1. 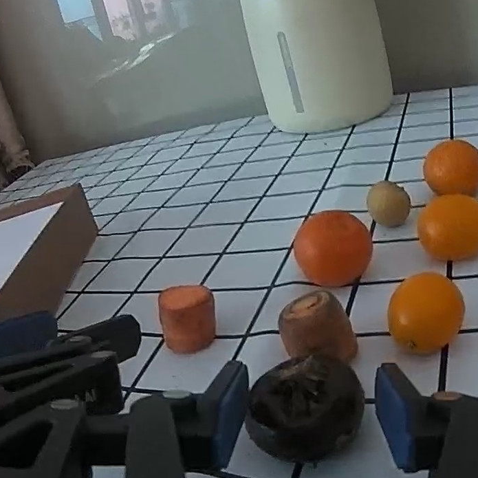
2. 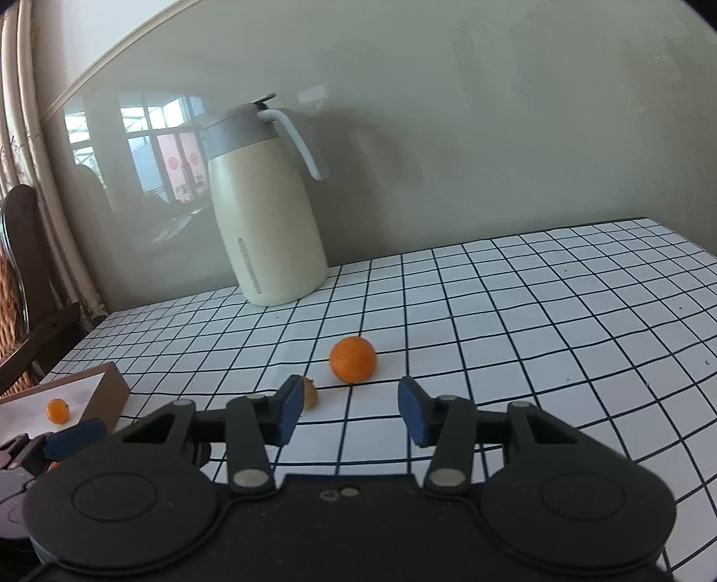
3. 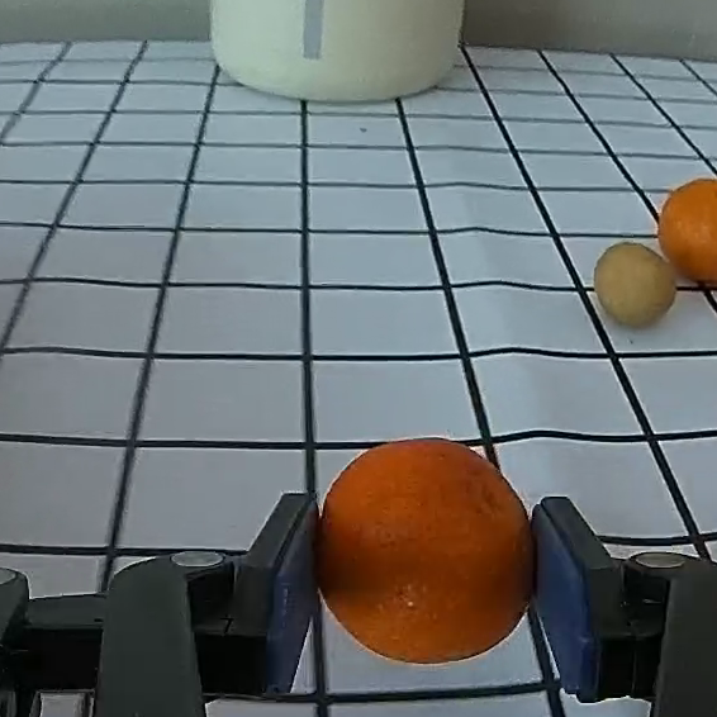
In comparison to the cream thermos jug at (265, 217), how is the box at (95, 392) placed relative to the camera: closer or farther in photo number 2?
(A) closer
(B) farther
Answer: (A)
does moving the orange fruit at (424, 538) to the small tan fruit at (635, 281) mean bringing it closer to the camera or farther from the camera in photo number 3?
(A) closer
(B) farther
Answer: (B)
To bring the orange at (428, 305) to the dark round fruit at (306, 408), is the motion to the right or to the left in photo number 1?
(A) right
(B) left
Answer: (B)
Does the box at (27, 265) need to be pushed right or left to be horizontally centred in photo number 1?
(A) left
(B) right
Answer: (B)
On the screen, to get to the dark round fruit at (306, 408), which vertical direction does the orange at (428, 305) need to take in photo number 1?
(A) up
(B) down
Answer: (B)
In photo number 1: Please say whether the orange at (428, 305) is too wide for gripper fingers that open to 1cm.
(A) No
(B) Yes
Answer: (B)
